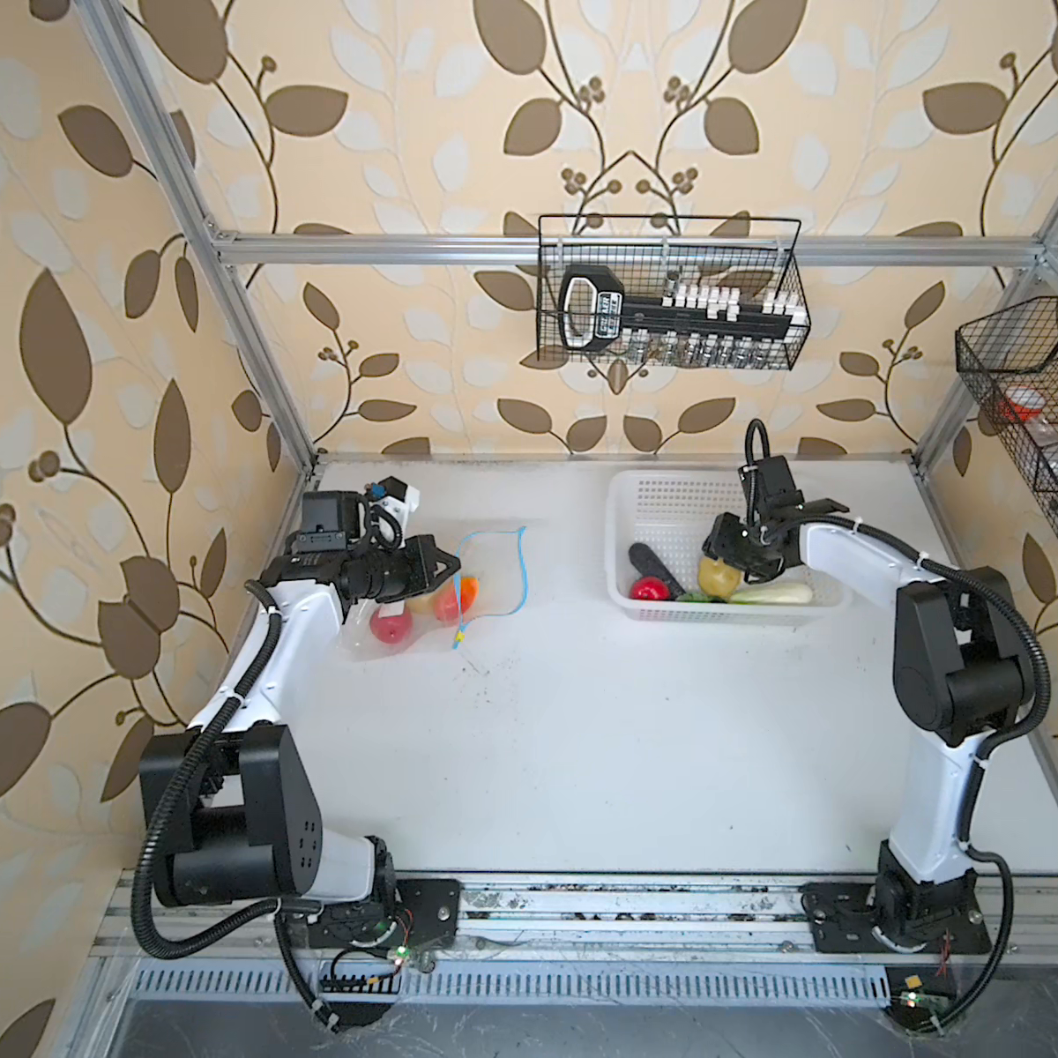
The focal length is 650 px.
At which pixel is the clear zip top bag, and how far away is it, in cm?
(491, 580), 107.0 cm
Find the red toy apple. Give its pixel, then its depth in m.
(392, 629), 0.949 m
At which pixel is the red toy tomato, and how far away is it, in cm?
(650, 589), 97.0 cm
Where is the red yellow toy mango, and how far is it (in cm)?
(458, 594), 84.7 cm
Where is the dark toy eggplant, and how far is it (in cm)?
(647, 563), 102.6 cm
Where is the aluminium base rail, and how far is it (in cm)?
(509, 938), 73.9 cm
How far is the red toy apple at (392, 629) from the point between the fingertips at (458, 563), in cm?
17.8
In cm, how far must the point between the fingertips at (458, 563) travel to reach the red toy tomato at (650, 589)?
29.4
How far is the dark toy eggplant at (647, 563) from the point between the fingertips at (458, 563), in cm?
31.9
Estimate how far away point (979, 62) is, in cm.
76.9
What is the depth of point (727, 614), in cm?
95.2
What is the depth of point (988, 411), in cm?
82.6
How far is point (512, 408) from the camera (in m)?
1.18
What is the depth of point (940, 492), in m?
1.24
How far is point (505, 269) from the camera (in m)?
0.97
